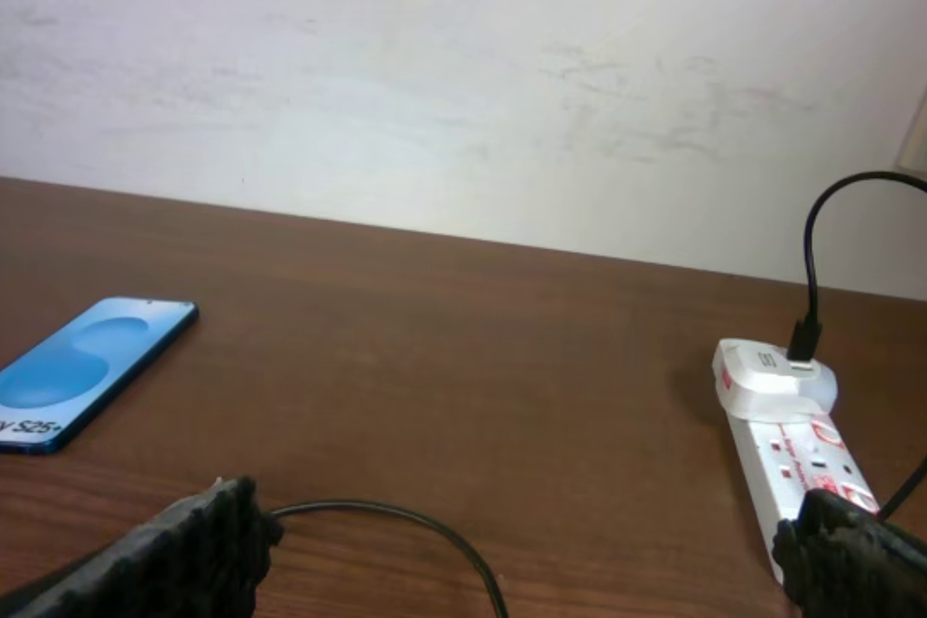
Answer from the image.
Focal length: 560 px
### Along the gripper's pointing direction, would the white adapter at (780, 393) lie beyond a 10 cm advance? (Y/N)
Y

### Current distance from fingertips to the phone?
Something like 39 cm.

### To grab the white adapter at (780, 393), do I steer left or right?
right

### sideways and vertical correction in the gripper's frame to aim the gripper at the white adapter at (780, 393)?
Shift 15 cm to the right and 12 cm down.

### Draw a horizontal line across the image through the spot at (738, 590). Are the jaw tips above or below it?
In the image, the jaw tips are above the spot at (738, 590).

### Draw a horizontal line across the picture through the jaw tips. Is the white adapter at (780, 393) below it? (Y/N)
N.

